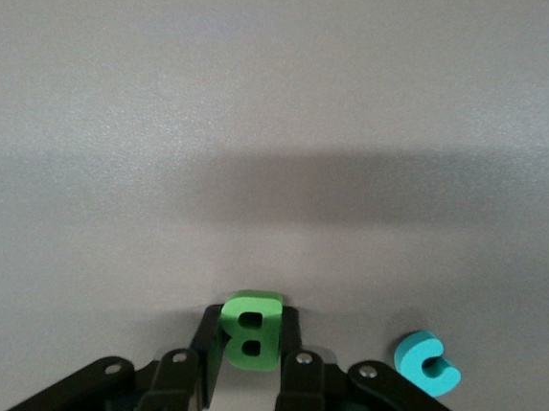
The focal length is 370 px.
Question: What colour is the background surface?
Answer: Grey

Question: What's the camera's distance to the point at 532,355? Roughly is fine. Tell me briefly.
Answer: The point at 532,355 sits about 16cm away.

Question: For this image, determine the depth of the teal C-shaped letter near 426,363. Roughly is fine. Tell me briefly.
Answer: 16cm.

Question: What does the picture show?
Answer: A black gripper holds a green letter B over a plain grey surface, with a teal curved letter-like piece lying to the right.

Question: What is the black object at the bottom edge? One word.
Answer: Gripper

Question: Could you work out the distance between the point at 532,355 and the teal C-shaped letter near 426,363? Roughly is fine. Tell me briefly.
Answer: Around 4cm, point to point.

